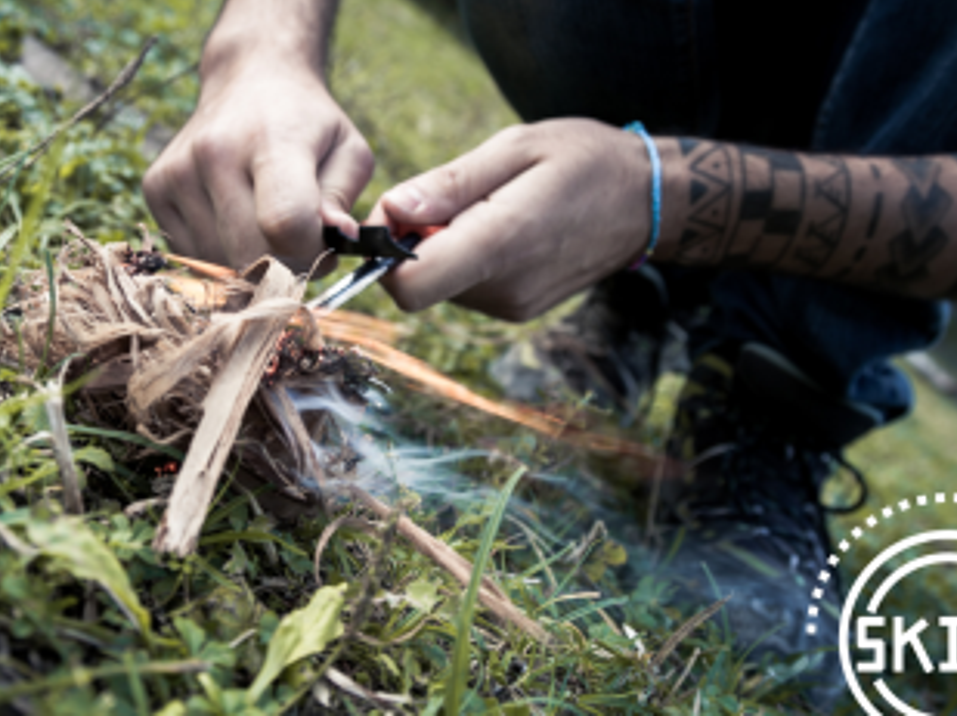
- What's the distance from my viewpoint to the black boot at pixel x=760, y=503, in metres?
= 0.617
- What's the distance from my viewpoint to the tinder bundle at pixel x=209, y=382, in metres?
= 0.345
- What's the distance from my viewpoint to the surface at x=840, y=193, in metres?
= 0.581
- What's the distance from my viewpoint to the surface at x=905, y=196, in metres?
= 0.580
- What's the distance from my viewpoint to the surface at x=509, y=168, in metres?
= 0.483
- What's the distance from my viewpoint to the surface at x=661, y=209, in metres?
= 0.559
